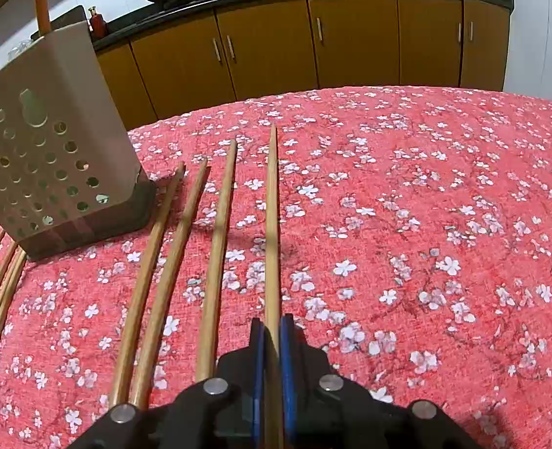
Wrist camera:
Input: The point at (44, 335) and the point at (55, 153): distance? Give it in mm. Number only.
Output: 114
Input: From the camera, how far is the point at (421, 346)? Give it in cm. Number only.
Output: 10.9
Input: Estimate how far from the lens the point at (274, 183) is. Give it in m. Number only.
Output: 0.201
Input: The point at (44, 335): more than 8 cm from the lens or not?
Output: Yes.
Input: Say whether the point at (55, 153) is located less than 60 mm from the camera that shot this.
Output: No.
